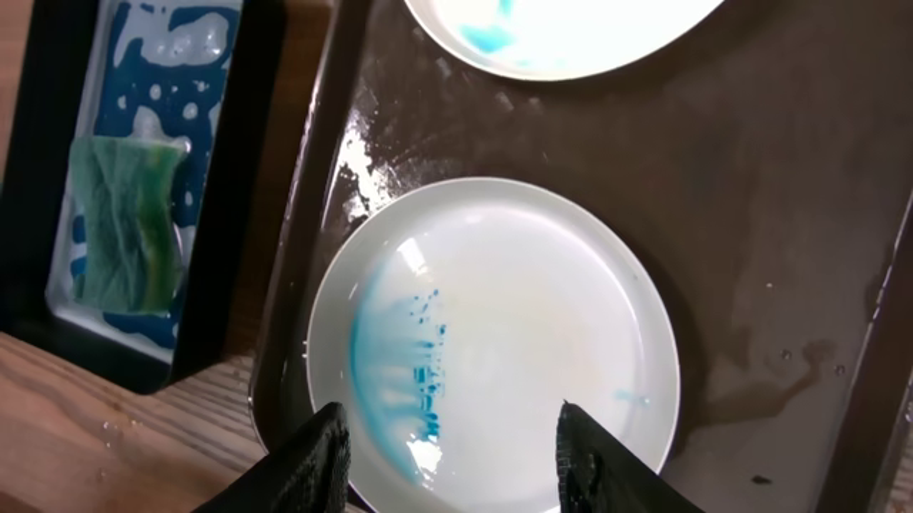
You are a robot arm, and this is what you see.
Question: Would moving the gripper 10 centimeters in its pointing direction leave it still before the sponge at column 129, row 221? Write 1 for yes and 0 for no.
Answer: 1

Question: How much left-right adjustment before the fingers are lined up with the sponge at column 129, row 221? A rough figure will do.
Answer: 21 centimeters left

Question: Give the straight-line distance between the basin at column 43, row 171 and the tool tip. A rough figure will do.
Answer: Approximately 39 centimeters

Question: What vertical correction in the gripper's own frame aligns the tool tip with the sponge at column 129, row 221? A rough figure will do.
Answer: 3 centimeters down

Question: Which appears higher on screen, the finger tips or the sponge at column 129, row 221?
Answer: The sponge at column 129, row 221

